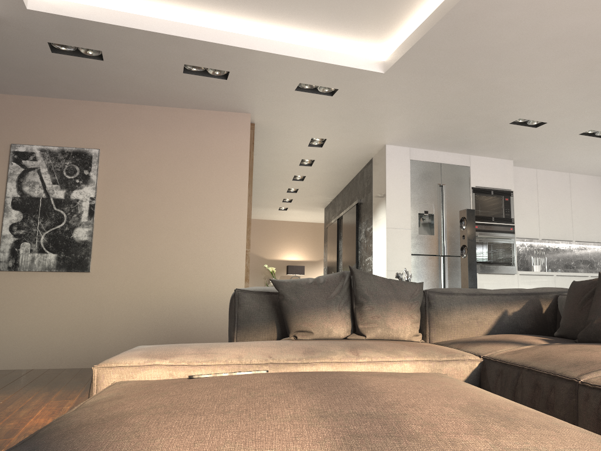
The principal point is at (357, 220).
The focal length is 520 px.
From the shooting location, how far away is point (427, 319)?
297 cm

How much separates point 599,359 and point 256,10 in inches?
127

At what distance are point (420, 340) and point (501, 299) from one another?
63 centimetres

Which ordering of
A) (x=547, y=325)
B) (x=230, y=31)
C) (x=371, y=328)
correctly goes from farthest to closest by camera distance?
(x=230, y=31)
(x=547, y=325)
(x=371, y=328)

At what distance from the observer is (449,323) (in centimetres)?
293

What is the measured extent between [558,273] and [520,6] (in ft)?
15.0

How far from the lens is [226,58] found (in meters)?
4.08

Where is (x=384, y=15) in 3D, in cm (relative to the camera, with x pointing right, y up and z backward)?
(20, 151, -380)

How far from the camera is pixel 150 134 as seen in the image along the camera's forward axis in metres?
5.05

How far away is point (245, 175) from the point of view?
5195 mm

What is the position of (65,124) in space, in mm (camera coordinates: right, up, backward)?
(-2770, 912, -4901)

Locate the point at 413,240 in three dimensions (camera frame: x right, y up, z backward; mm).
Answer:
(686, -245, -6302)

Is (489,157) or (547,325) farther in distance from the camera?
(489,157)

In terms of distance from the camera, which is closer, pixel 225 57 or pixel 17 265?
pixel 225 57

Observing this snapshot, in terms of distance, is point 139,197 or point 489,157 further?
point 489,157

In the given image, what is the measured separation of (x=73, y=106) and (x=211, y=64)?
67.7 inches

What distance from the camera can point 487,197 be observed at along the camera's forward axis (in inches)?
268

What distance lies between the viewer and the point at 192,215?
5.03 m

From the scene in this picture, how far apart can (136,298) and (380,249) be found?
2856mm

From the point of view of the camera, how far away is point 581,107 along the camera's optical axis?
5.07 m

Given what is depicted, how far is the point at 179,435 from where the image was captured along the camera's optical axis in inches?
31.2

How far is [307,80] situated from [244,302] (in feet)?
7.85

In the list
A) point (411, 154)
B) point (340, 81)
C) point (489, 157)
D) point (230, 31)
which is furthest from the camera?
point (489, 157)
